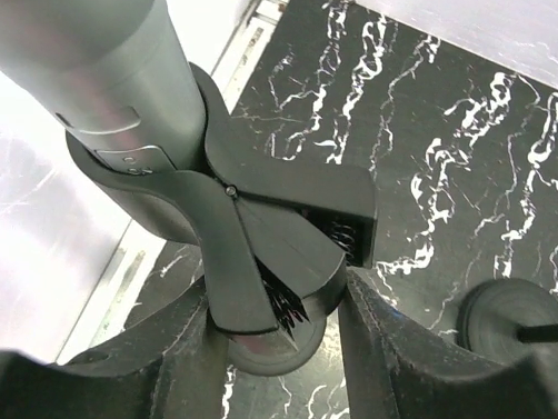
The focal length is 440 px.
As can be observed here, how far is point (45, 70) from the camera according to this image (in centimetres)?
8.5

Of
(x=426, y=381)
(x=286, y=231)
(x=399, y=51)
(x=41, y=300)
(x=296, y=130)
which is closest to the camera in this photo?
(x=426, y=381)

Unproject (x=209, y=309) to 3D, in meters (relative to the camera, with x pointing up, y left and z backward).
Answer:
(-0.025, 0.017, -0.107)

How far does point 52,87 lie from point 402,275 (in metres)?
0.398

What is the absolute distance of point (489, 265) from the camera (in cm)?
44.6

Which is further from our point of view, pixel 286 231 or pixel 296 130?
pixel 296 130

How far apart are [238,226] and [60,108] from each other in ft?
0.169

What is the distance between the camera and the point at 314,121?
48.1cm

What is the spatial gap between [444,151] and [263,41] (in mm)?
241

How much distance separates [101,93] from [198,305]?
0.173 ft

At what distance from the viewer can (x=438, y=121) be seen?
491 millimetres

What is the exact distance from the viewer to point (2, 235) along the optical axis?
0.278m

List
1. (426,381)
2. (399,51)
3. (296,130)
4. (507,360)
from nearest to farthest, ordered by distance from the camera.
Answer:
(426,381) < (507,360) < (296,130) < (399,51)

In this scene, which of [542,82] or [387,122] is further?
[542,82]

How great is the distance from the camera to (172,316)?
0.098 metres

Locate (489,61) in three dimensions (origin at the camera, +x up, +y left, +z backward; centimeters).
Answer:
(17.8, -25.4, -52.1)

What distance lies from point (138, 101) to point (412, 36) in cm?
49.7

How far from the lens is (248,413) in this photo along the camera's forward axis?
0.391 metres

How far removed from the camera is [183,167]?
133 millimetres

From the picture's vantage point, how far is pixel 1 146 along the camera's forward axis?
24.7 cm

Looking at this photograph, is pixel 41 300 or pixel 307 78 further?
pixel 307 78

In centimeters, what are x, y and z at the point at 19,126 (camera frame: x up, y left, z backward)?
(4.8, 14.9, -25.5)

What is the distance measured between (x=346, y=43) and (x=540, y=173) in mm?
268
